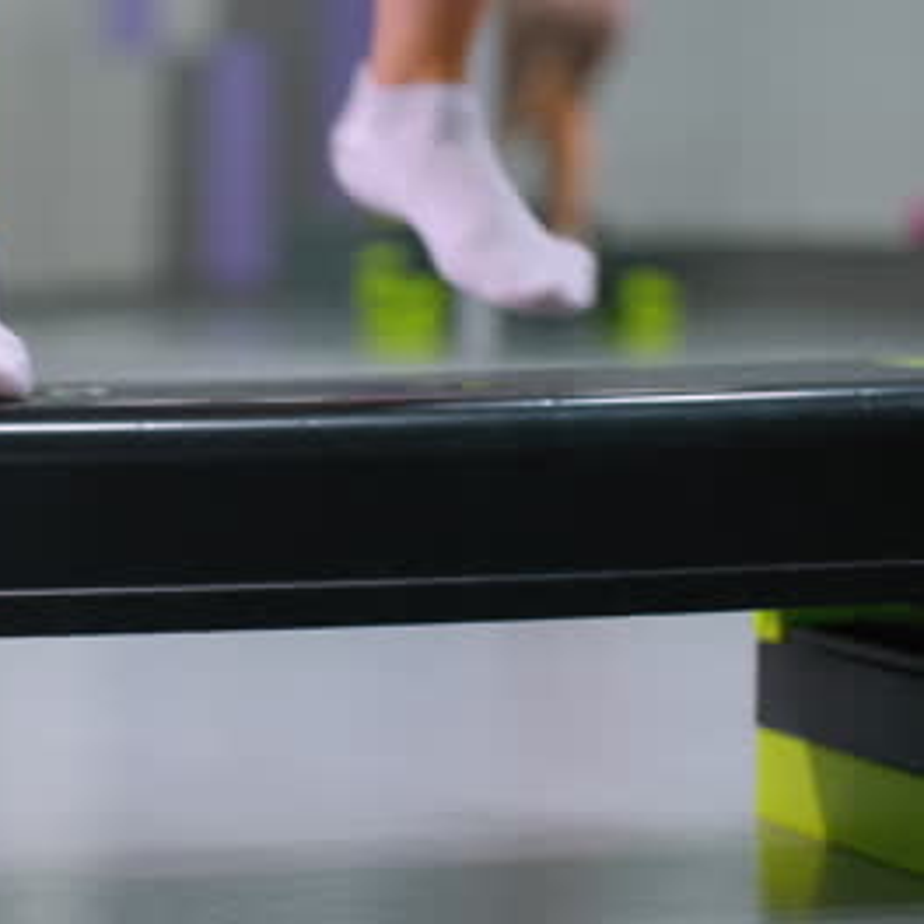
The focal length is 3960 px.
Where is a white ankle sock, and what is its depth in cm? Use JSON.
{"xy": [456, 194], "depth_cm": 248.8}
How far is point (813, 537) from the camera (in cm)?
220.1
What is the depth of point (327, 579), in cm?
213.6
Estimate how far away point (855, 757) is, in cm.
243.4
